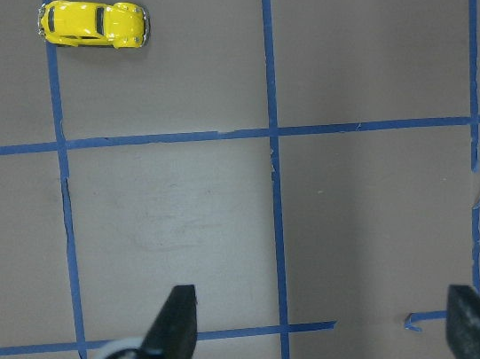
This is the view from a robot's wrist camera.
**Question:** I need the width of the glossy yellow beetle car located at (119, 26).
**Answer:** 4.4 centimetres

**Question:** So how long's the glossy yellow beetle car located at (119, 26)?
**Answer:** 11.5 centimetres

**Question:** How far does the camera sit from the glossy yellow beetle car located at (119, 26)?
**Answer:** 43.4 centimetres

